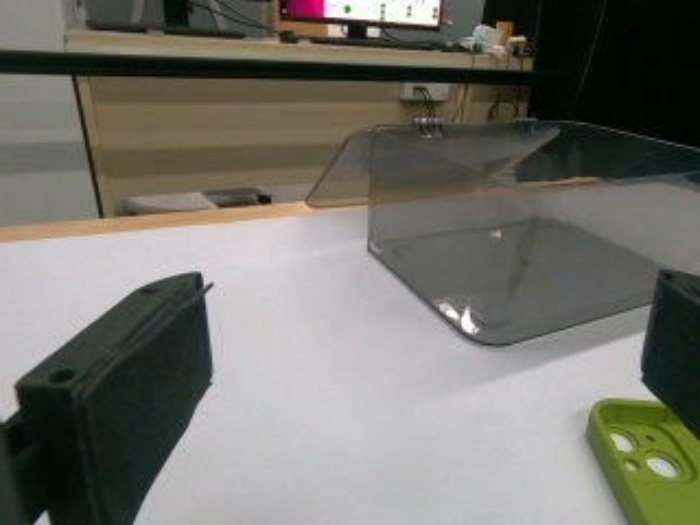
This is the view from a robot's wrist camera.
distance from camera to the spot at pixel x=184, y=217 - 497 mm.
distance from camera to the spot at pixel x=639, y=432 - 210 mm.
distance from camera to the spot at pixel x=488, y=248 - 244 mm.
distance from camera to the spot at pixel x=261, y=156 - 1489 mm.
